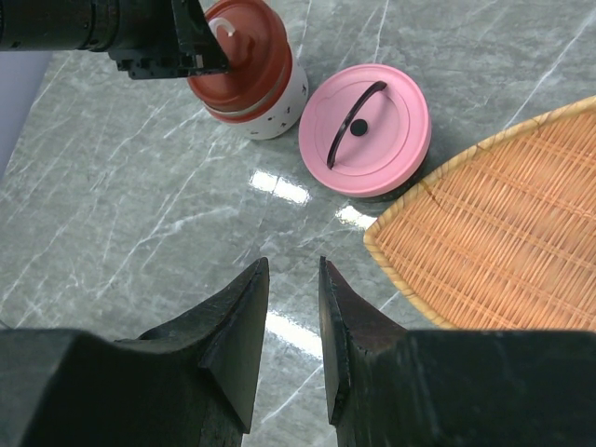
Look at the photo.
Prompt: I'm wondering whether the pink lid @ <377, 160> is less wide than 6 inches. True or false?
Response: True.

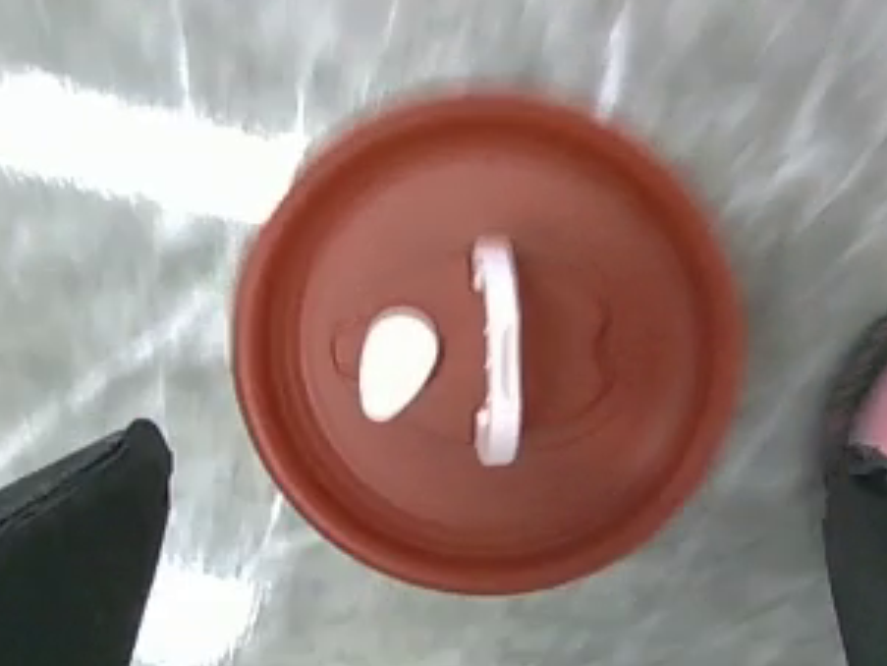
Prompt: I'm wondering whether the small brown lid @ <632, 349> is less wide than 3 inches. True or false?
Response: False.

